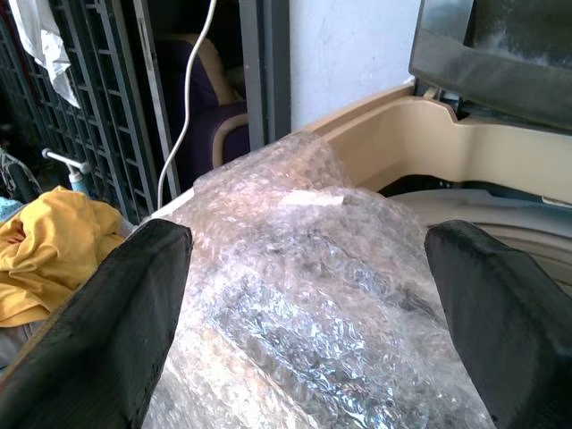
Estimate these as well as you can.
the spot at (267, 403) depth estimate:
13.6 centimetres.
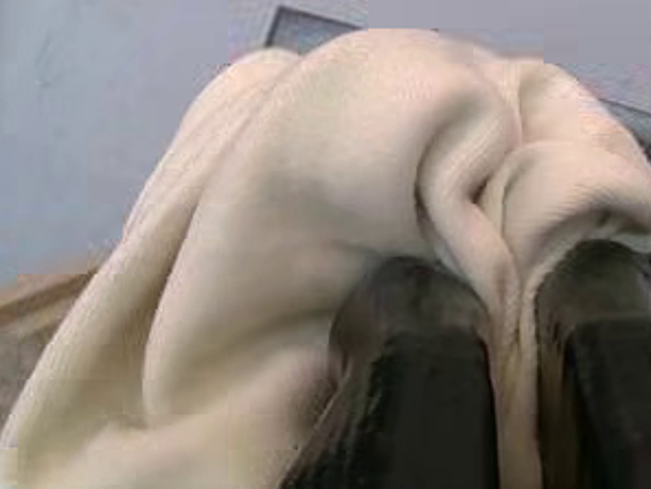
the cream cloth at (310, 308) depth estimate:
9.1 centimetres.
